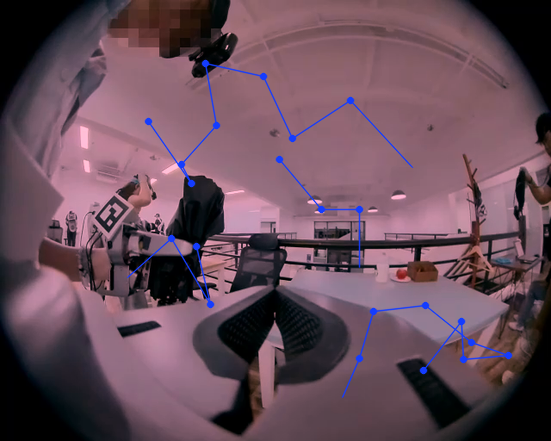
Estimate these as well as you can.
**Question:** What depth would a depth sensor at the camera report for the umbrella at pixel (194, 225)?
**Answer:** around 0.18 m

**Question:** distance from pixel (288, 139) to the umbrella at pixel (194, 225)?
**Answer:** around 3.62 m

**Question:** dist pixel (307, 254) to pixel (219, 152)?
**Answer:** around 7.36 m

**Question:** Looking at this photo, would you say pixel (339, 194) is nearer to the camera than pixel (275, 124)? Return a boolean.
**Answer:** false

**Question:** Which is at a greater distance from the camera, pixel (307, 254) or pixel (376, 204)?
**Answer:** pixel (307, 254)

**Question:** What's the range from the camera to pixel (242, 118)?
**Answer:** around 2.39 m

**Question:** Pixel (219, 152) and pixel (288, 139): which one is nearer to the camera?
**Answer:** pixel (219, 152)

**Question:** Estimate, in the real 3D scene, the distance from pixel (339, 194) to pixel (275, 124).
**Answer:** around 4.80 m

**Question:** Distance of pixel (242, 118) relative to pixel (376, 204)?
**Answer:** around 7.44 m

